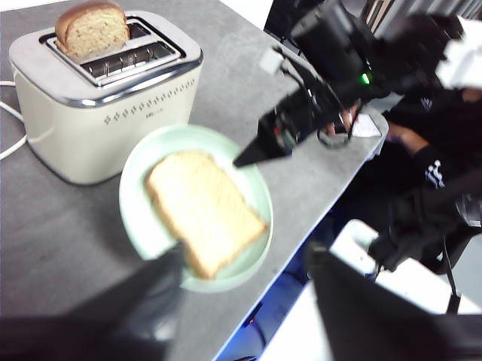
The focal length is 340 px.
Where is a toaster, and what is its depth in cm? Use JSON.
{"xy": [99, 113], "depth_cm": 41.7}
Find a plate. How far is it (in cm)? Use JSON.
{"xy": [141, 189], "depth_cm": 42.1}
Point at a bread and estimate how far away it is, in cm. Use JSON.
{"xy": [204, 211], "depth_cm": 42.5}
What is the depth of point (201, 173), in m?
0.46
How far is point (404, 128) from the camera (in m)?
1.01
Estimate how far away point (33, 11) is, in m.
0.76
